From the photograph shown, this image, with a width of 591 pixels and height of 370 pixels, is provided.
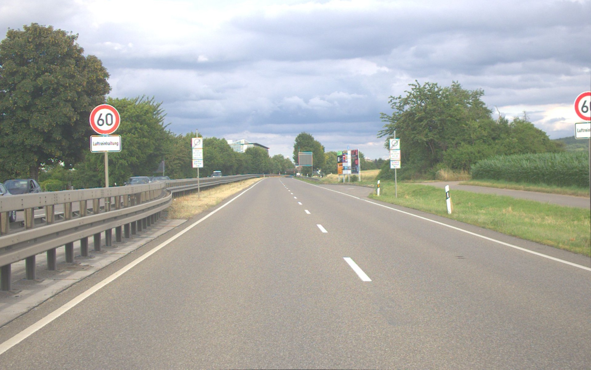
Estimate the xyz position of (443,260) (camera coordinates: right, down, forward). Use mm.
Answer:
(2576, 1341, 18116)

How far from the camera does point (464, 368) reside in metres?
8.23

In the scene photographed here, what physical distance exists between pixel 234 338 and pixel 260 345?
0.42m

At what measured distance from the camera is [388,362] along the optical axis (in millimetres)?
8455

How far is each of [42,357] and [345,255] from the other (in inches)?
429

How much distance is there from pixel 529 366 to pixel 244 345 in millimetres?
2429

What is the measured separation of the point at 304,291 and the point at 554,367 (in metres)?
5.54

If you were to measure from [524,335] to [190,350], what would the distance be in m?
3.13

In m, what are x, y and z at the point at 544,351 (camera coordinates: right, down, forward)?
(2.14, 1.43, 8.96)

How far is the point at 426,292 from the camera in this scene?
43.5 ft

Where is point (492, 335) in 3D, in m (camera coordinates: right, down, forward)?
(1.87, 1.43, 9.87)

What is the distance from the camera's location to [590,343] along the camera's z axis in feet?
30.9

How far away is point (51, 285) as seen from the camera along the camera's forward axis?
547 inches

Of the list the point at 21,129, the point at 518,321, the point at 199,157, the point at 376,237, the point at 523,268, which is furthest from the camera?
the point at 21,129

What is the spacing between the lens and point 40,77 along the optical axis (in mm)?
79979

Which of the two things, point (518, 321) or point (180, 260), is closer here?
point (518, 321)

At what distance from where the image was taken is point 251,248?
2040 cm

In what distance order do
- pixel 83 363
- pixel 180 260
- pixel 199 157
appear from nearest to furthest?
pixel 83 363 < pixel 180 260 < pixel 199 157

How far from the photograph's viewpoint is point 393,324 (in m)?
10.6

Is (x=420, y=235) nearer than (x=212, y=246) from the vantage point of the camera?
No

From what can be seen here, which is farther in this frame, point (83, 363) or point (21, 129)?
point (21, 129)

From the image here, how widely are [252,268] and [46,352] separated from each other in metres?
7.76

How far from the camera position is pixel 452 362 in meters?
8.38
